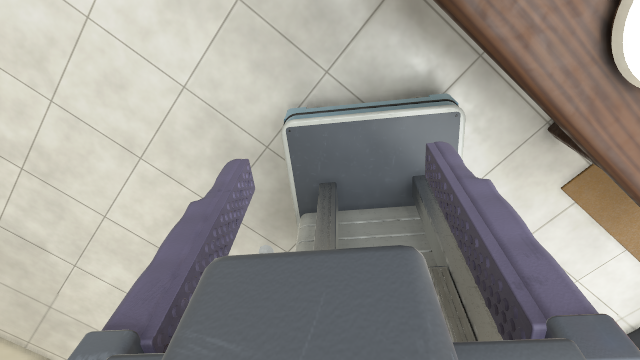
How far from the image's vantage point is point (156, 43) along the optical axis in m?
1.203

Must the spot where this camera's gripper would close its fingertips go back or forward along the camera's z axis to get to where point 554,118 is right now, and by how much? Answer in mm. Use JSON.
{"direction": "forward", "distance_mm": 355}

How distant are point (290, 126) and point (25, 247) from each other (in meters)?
1.464

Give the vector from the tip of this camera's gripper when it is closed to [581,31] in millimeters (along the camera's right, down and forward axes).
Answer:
(323, -182, 285)

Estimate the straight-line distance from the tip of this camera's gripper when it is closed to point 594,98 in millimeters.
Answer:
502

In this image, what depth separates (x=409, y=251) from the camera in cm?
4.8

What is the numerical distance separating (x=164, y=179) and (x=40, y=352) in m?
1.457

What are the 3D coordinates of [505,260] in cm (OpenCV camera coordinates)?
(4.7, 2.0, 9.0)

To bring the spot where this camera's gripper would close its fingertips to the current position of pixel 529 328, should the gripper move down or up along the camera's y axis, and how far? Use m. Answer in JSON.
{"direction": "down", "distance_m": 0.037}

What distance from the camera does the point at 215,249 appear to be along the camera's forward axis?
0.120 meters

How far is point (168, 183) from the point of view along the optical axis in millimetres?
1456

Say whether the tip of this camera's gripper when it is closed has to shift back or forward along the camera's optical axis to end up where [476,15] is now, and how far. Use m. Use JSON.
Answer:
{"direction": "forward", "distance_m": 0.283}

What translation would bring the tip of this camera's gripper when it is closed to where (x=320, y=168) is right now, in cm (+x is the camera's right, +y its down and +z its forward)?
(-0.6, -3.1, 98.0)

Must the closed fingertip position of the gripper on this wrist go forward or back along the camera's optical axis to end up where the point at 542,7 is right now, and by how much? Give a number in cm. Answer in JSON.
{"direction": "forward", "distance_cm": 27.5}

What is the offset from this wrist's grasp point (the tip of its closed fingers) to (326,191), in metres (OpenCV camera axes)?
(0.012, 0.042, 0.950)

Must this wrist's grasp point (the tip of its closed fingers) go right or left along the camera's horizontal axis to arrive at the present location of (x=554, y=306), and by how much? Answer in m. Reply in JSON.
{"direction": "right", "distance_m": 0.041}

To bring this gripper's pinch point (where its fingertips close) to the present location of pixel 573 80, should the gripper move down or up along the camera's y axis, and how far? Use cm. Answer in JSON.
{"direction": "up", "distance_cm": 12.8}

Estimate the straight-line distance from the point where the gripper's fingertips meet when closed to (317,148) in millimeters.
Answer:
952

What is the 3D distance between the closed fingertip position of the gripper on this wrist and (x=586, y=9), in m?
0.469

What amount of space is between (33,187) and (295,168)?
1.169 m
